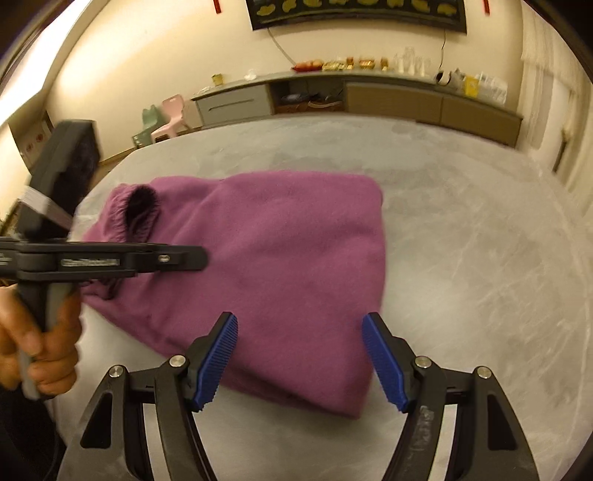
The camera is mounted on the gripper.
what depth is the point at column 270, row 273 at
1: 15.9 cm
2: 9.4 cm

1

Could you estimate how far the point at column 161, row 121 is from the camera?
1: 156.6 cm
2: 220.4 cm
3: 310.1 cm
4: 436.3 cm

1

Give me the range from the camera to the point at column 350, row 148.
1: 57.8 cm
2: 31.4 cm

2

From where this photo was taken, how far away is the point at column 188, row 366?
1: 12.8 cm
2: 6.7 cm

2

